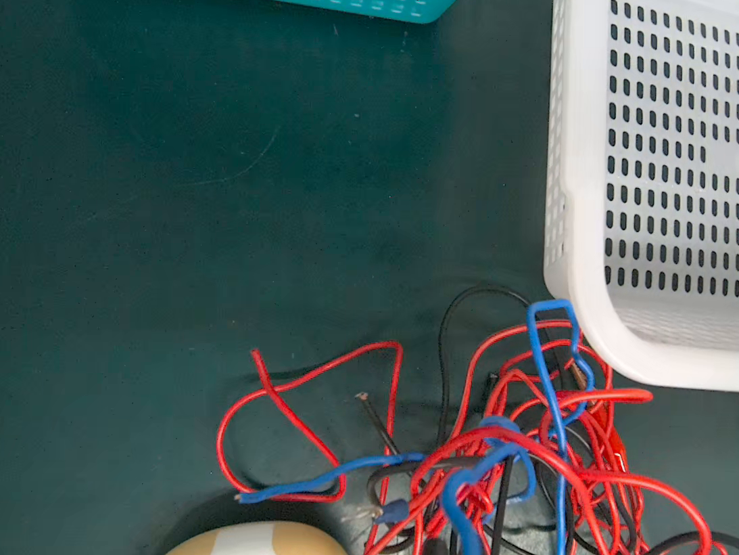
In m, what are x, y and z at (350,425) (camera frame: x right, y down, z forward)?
(-0.008, 0.072, 0.237)

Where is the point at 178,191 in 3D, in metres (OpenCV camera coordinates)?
(-0.091, -0.039, 0.249)

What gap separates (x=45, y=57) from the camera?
254 mm

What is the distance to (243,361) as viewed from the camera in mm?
239

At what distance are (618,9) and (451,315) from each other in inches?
8.26

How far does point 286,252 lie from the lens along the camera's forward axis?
9.76 inches

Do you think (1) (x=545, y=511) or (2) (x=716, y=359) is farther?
(1) (x=545, y=511)

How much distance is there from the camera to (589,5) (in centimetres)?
16.0

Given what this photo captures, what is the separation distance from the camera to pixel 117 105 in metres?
0.253

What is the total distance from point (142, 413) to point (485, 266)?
18.5cm

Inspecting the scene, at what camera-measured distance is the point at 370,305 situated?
0.247 m

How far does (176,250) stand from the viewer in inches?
9.62

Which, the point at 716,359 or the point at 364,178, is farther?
the point at 364,178

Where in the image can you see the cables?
(507, 480)

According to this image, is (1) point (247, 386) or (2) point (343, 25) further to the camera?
(2) point (343, 25)

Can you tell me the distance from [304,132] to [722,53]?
27.6 cm

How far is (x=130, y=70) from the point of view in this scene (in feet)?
0.838
